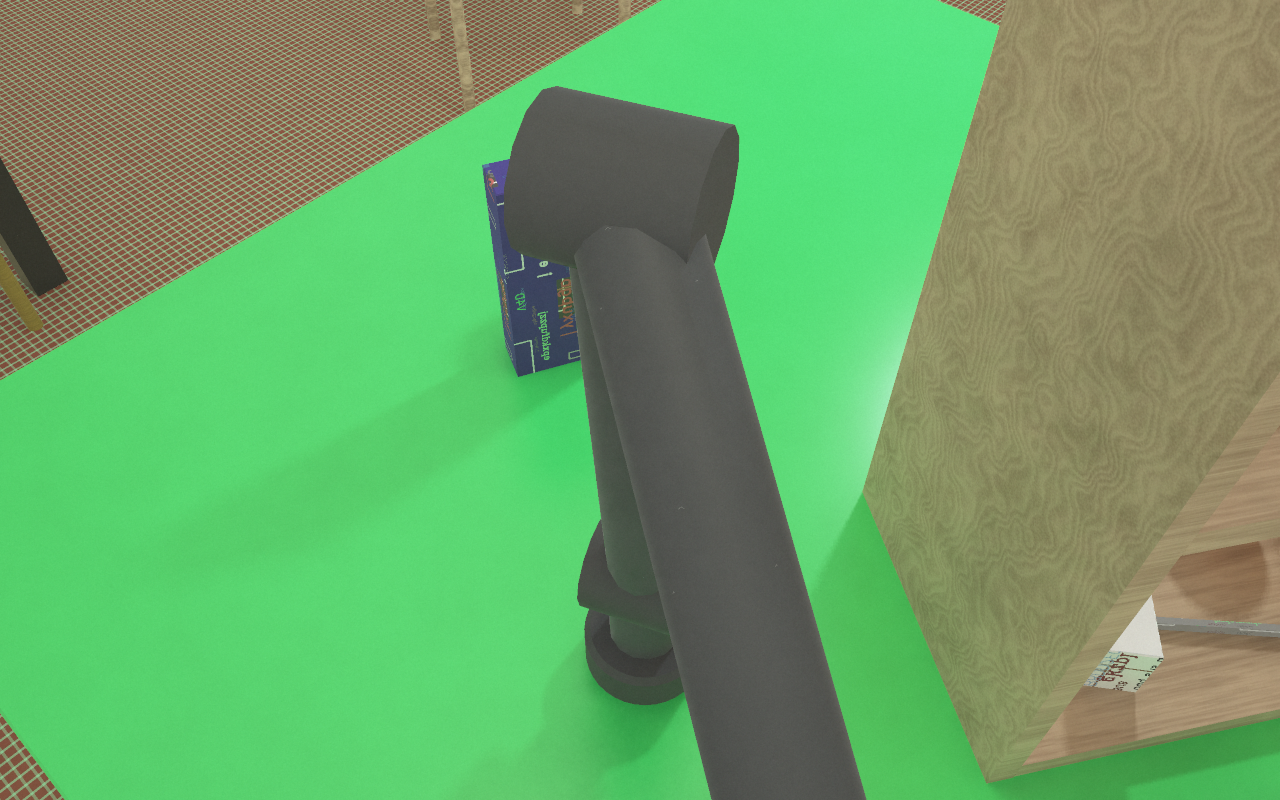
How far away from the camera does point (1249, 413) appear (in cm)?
36.7

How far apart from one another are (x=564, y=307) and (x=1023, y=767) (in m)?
0.45

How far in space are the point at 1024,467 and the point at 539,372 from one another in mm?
425

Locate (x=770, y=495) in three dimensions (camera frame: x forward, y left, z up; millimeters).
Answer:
(323, -40, -29)

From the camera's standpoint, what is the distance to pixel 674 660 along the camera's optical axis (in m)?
0.65

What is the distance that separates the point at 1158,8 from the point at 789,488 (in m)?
0.45

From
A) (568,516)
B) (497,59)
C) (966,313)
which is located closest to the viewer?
(966,313)

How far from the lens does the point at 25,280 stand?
2.05m

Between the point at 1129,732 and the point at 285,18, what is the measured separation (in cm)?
270.9

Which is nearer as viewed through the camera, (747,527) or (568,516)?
(747,527)

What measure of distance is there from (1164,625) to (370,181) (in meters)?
0.77

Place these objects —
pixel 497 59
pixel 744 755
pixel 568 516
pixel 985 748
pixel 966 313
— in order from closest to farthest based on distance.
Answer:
pixel 744 755 → pixel 966 313 → pixel 985 748 → pixel 568 516 → pixel 497 59

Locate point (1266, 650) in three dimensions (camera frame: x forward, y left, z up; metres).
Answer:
(0.676, -0.403, -0.161)

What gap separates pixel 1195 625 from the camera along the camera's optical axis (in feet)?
2.22

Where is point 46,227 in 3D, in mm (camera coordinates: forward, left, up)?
(2201, 1244, 362)

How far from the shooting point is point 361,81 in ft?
8.39

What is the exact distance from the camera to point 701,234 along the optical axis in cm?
34.3

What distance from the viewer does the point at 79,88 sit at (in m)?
2.53

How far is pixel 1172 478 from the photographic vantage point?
0.41 metres

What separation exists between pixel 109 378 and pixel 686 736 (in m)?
0.54

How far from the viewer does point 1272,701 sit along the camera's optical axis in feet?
2.14

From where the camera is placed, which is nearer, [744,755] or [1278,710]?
[744,755]
